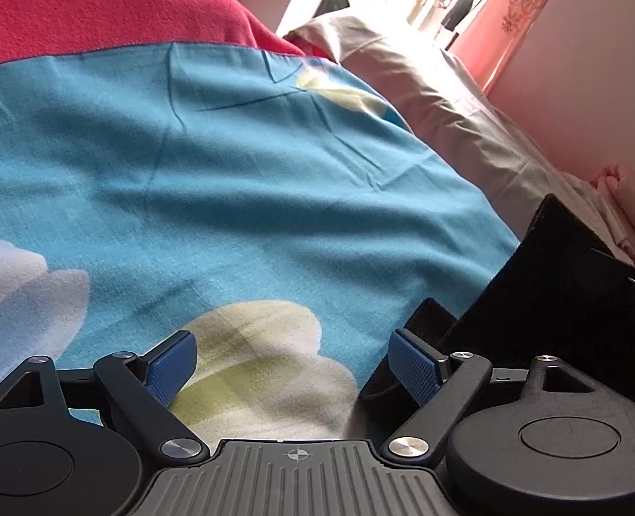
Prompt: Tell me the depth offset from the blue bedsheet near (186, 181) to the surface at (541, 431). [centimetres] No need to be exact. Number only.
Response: -17

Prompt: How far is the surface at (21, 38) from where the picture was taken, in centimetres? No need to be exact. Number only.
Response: 17

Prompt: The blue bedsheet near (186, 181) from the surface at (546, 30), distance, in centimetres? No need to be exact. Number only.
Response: 143

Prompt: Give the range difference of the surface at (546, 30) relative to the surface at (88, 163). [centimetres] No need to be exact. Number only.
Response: 83

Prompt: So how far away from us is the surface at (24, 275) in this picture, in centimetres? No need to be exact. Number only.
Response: 13

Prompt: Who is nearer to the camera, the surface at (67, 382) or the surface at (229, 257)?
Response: surface at (67, 382)

